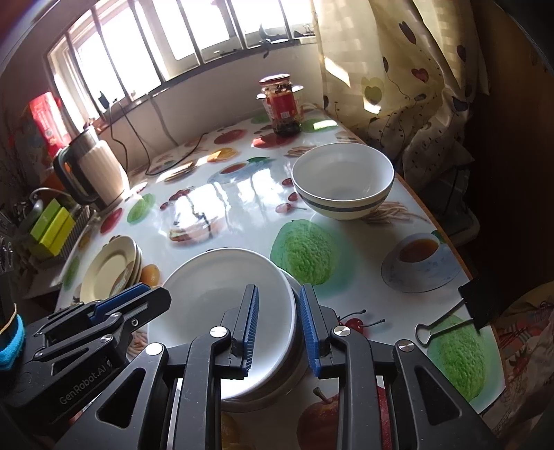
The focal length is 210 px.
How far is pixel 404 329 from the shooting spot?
14.7 cm

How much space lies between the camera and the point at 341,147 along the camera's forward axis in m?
0.24

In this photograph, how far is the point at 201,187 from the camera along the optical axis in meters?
0.37

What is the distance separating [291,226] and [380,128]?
400 mm

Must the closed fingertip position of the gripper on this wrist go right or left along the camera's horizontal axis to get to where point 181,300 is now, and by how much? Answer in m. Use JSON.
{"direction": "left", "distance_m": 0.077}

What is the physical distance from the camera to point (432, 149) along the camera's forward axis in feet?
1.24

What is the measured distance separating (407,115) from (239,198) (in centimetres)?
46.4

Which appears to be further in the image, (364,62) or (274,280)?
(364,62)

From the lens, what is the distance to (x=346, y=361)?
0.06 m

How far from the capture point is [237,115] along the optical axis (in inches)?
23.42

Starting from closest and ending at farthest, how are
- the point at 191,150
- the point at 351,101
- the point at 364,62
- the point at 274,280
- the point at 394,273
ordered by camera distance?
the point at 274,280
the point at 394,273
the point at 364,62
the point at 351,101
the point at 191,150

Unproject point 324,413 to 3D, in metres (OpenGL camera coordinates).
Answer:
(0.038, -0.140, -0.120)

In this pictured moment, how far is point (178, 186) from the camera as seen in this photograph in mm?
405

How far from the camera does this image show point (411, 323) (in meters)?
0.15

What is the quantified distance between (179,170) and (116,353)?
0.48 m

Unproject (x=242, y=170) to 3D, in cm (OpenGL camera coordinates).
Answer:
(-6.3, 11.9, -37.3)

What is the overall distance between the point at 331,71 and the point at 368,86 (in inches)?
4.58

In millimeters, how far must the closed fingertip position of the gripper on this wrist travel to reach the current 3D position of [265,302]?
14

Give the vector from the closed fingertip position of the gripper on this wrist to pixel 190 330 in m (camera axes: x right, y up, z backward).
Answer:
(-0.069, -0.039, -0.019)

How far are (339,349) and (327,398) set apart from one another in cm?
10.4

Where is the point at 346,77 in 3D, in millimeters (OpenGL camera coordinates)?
(180, 405, -413)

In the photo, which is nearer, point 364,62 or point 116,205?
point 364,62

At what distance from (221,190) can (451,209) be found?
0.64 m

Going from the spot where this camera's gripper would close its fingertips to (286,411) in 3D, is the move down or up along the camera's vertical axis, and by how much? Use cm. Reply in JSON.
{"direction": "down", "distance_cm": 10.6}

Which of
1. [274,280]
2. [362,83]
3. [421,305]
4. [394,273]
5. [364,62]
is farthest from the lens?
[362,83]

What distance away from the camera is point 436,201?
498 mm
